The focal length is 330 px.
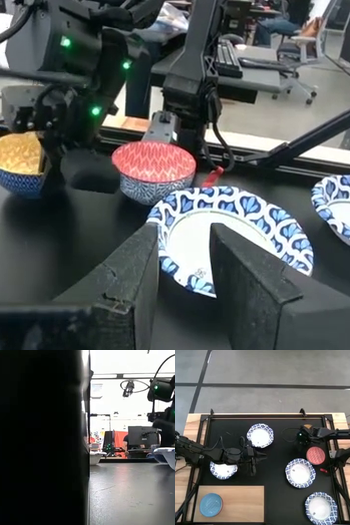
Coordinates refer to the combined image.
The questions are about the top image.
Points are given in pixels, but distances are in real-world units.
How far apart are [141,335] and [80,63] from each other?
27.8cm

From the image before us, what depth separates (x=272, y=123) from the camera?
3173 mm

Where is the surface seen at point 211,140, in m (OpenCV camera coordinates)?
(0.072, -0.069, 0.652)

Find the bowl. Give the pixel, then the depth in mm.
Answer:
[15,158], 461 mm

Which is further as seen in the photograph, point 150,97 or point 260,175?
point 150,97

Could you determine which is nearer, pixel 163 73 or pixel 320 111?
pixel 163 73

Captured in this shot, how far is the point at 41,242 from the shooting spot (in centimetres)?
37.6

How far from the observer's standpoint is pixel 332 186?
0.50m

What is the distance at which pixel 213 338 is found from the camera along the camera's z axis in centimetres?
30.2

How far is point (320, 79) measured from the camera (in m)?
4.70

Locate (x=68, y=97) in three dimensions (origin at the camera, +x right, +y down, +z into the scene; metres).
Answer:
(-0.109, -0.079, 0.327)

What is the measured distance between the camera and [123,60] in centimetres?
33.2

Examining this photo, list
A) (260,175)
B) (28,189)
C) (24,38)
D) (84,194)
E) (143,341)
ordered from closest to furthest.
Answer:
1. (143,341)
2. (24,38)
3. (28,189)
4. (84,194)
5. (260,175)

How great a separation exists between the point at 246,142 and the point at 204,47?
24.3cm

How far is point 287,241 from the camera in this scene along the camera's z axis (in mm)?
388

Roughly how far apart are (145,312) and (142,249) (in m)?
0.02

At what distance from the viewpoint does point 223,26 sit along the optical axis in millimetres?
503

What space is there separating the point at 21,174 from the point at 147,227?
0.35 metres
